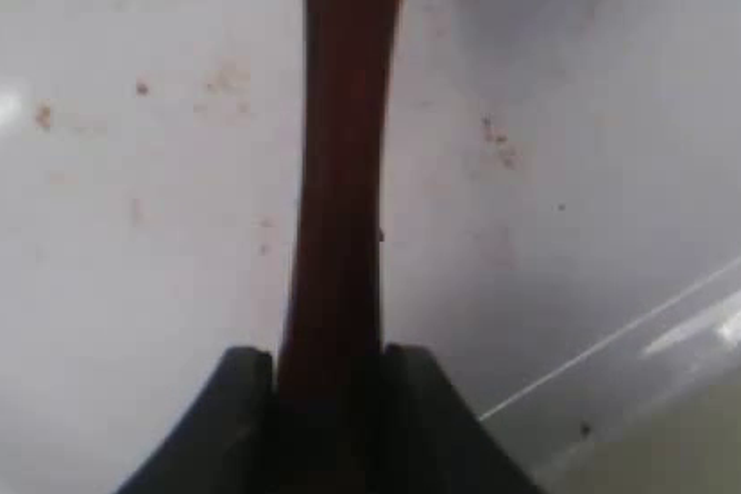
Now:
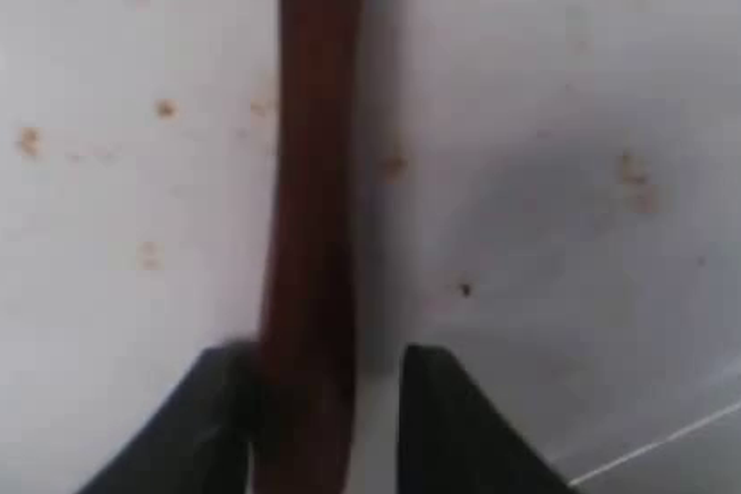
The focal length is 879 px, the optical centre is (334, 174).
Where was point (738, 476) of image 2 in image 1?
[624, 403]
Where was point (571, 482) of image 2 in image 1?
[486, 410]
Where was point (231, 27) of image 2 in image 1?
[189, 26]
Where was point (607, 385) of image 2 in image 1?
[503, 318]
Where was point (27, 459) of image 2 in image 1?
[40, 393]
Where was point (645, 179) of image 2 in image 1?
[506, 139]
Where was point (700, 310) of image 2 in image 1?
[567, 249]
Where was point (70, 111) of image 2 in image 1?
[75, 93]
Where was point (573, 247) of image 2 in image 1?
[459, 196]
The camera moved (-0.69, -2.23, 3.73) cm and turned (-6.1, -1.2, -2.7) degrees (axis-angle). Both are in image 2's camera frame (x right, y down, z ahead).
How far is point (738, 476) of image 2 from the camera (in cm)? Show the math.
Same point in image 1: (624, 403)
Lens distortion: small
Without the rotation = (624, 403) rotated by (6.1, 1.2, 2.7) degrees = (629, 320)
Shift in y = 320 − 476 = -156 px
Pixels from centre = 320 − 174 = 146 px
Depth = (focal length × move down − pixels from centre × move ahead) / shift = (879 × (-2.23) − 146 × 3.73) / (-156) = (-1960.17 − 544.58) / (-156) = -2504.75 / (-156) = 16.1 cm
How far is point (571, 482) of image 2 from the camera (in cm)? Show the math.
Same point in image 1: (486, 410)
Lens distortion: small
Without the rotation = (486, 410) rotated by (6.1, 1.2, 2.7) degrees = (492, 320)
Shift in y = 320 − 482 = -162 px
Pixels from centre = 320 − 174 = 146 px
Depth = (focal length × move down − pixels from centre × move ahead) / shift = (879 × (-2.23) − 146 × 3.73) / (-162) = (-1960.17 − 544.58) / (-162) = -2504.75 / (-162) = 15.5 cm
